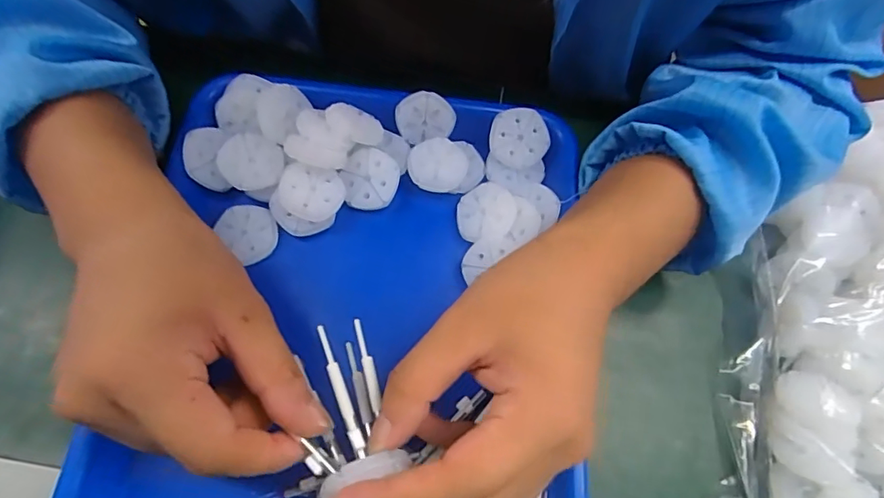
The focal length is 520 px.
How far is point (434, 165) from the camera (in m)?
0.332
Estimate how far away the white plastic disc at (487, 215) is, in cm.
32.1
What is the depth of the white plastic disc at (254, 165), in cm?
32.1
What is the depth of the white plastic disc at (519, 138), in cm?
33.8
